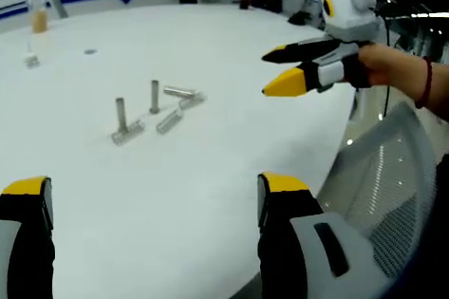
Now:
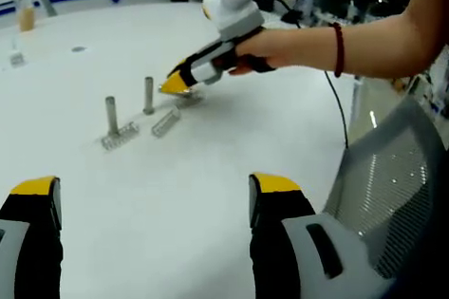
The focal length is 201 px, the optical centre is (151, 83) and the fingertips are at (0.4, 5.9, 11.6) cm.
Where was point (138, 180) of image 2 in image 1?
[143, 172]
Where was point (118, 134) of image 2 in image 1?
[127, 131]
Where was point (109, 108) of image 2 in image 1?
[119, 108]
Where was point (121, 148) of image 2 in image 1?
[129, 144]
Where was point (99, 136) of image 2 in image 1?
[109, 132]
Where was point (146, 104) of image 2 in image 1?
[152, 105]
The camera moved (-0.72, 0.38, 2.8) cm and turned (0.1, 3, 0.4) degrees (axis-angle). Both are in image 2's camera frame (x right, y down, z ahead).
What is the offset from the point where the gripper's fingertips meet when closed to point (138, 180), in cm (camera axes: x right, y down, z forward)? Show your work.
Same point in image 1: (143, 172)
Lens distortion: small
Corrected for the turn = (143, 172) rotated by (-0.1, -3, -0.4) degrees = (133, 173)
Disparity in y = 173 - 180 = -7 px, too small to triangulate
Estimated depth ≈ 20.0 cm
Right of the camera ≈ -1.4 cm
Down from the camera ≈ 10.5 cm
Offset = (right, down, depth) - fingertips = (-1.4, 10.5, 20.0) - (0.4, 5.9, 11.6) = (-1.8, 4.6, 8.4) cm
Between the fingers? no
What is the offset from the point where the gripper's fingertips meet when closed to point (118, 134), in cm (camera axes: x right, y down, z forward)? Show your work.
Same point in image 1: (127, 131)
Lens distortion: small
Corrected for the turn = (127, 131) rotated by (-0.1, -3, -0.4) degrees = (117, 132)
Disparity in y = 132 - 134 = -2 px, too small to triangulate
Estimated depth ≈ 25.7 cm
Right of the camera ≈ -4.3 cm
Down from the camera ≈ 6.8 cm
Offset = (right, down, depth) - fingertips = (-4.3, 6.8, 25.7) - (0.4, 5.9, 11.6) = (-4.7, 0.9, 14.1) cm
Between the fingers? no
